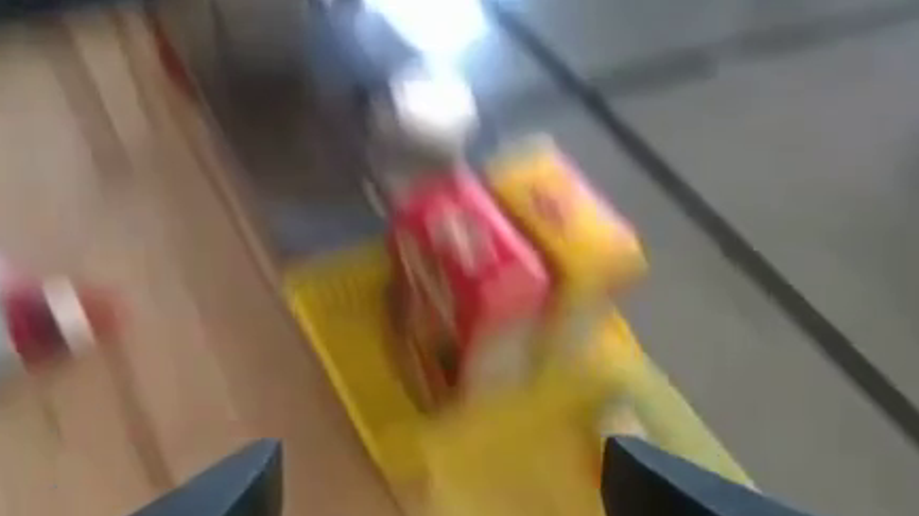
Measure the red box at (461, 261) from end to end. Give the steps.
Actual size ≈ 9.9 cm
Edges: (440, 176), (492, 386)
Size in the image = √((492 - 440)² + (386 - 176)²) = 216 px
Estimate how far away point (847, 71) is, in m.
2.174
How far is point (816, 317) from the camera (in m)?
1.590
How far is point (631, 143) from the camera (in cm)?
189.2
